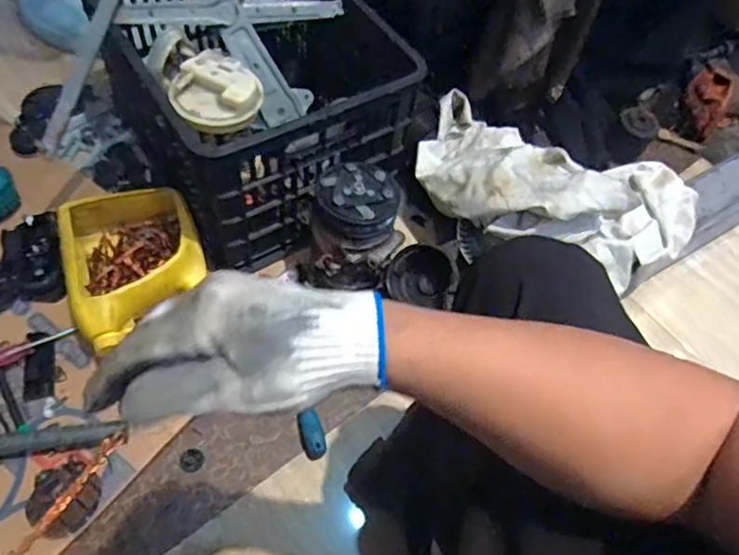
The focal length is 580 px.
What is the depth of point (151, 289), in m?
0.784
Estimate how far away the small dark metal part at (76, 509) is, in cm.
68.4
